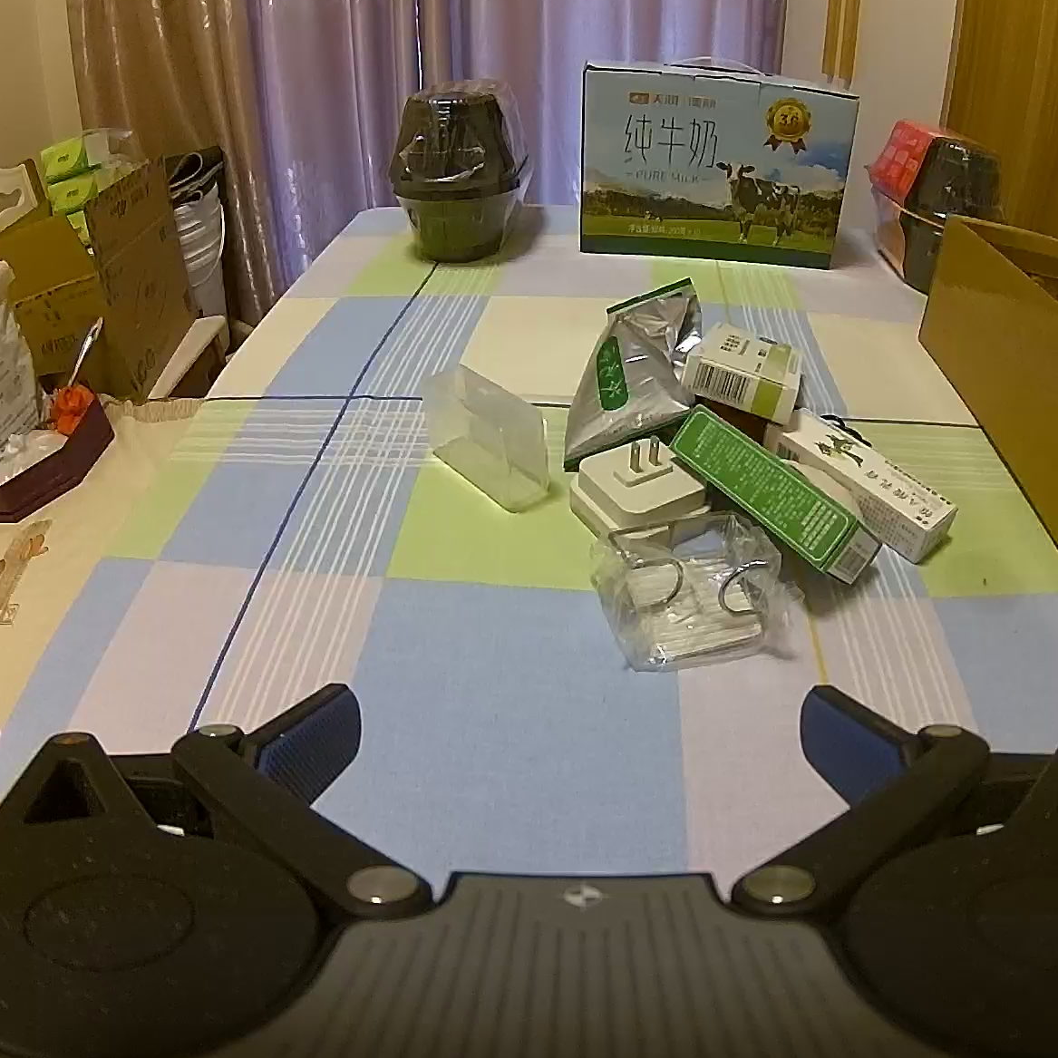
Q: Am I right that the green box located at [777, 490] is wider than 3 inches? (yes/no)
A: no
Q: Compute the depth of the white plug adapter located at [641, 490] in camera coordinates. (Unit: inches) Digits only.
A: 14.1
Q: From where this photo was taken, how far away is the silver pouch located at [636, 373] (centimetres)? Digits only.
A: 42.4
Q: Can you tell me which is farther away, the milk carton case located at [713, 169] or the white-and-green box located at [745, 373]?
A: milk carton case
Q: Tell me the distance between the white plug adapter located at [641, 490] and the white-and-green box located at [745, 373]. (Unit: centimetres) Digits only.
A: 10.9
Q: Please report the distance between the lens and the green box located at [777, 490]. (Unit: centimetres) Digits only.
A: 32.7
